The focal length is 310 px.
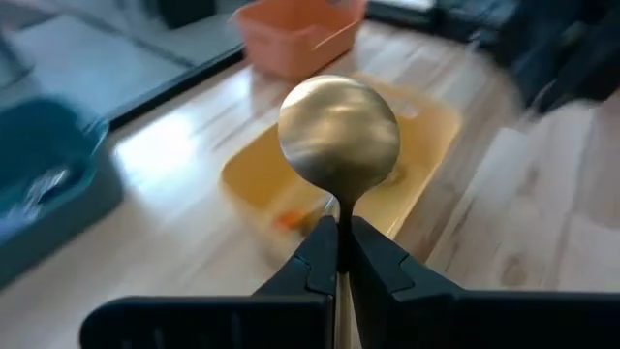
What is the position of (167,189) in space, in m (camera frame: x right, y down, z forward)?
(-0.159, 0.013, 0.342)

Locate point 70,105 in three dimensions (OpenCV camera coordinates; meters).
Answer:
(-0.259, -0.077, 0.333)

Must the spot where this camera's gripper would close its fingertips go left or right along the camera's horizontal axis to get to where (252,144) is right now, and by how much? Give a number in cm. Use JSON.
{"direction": "left", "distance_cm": 6.2}

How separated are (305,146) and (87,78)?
9.094ft

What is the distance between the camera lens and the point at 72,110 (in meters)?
0.334

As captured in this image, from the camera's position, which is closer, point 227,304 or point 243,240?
point 227,304

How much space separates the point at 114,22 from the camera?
2946 millimetres

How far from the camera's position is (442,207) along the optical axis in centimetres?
31.9

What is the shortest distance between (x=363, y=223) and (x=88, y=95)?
2.559 meters

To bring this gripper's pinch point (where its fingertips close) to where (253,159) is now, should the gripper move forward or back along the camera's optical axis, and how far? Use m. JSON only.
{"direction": "forward", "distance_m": 0.175}

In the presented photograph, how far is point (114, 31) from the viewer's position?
280.5 cm

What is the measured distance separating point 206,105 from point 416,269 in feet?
1.448

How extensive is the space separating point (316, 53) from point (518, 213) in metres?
0.331

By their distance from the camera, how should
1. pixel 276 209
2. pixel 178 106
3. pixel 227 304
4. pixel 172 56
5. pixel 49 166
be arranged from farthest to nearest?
pixel 172 56 → pixel 178 106 → pixel 49 166 → pixel 276 209 → pixel 227 304

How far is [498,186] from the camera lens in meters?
0.338

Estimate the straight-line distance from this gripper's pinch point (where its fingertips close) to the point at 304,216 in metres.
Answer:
0.196

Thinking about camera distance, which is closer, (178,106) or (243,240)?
(243,240)

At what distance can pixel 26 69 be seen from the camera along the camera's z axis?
7.626 feet

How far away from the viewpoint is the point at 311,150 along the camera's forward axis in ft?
0.311

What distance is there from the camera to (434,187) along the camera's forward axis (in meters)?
0.338

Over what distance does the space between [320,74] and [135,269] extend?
0.380m

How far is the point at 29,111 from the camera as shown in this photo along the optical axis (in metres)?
0.333

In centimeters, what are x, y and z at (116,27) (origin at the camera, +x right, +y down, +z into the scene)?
(-180.7, -138.4, 287.4)

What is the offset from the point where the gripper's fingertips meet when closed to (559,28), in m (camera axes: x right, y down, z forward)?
(0.140, -0.109, 0.078)

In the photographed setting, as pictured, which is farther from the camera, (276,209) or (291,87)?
(291,87)

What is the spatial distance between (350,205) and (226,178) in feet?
0.577

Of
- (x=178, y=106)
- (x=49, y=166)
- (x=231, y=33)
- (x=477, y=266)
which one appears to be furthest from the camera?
(x=231, y=33)
